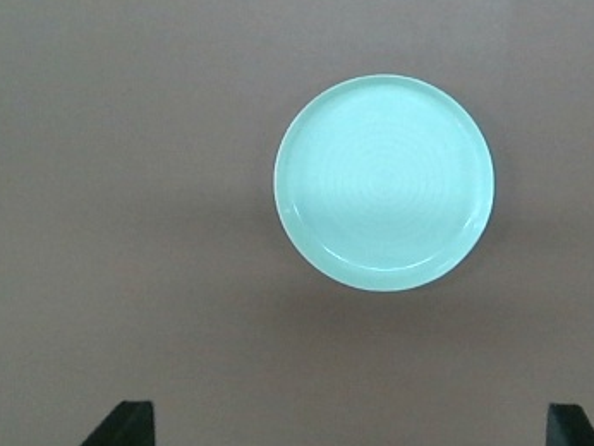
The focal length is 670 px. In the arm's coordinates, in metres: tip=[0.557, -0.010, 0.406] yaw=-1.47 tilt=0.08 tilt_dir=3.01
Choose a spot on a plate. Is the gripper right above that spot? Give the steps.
Plate: at (383, 163)
Spot straight below the gripper: (392, 159)
Error right in the picture ≈ -0.007 m
Error up in the picture ≈ -0.004 m
Picture right, in the arm's axes = (cos(yaw), sin(yaw)) = (cos(-1.47), sin(-1.47)) = (0.101, -0.995)
Picture up, in the arm's axes = (-sin(yaw), cos(yaw)) = (0.995, 0.101)
Move = error right × picture right + error up × picture up = -0.007 × (0.101, -0.995) + (-0.004) × (0.995, 0.101) = (-0.005, 0.007) m
Target = tip + move = (0.557, -0.010) + (-0.005, 0.007) = (0.552, -0.003) m
Distance to move = √((-0.005)² + 0.007²) = 0.009 m
Lined up (within 0.02 m)? 0.009 < 0.02, so yes
